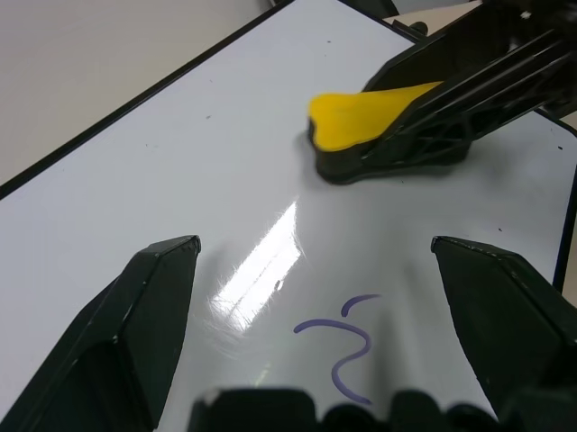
Along the viewing axis, the drawings located at column 368, row 342 lie beyond the spot at column 547, row 337 by 6.2 cm.
Along the viewing axis, the spot at column 251, row 216 lies beyond the spot at column 46, row 320 by 3.1 cm.
The estimated depth of the spot at column 233, row 261 from the camera is 13.0 cm.
From the viewpoint of this photo, the spot at column 2, row 313 is 10.9 cm away.
The estimated depth of the spot at column 142, row 235 from the camera is 12.9 cm.
